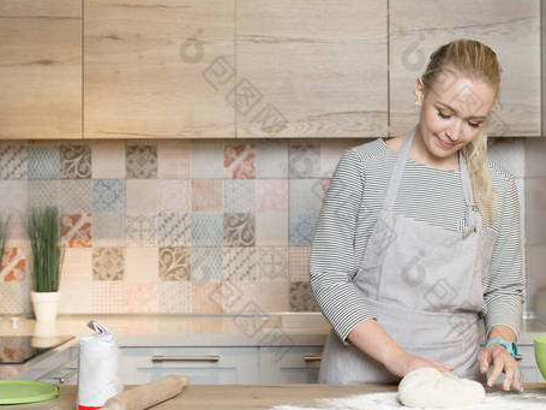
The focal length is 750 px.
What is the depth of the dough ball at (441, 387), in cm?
119.9
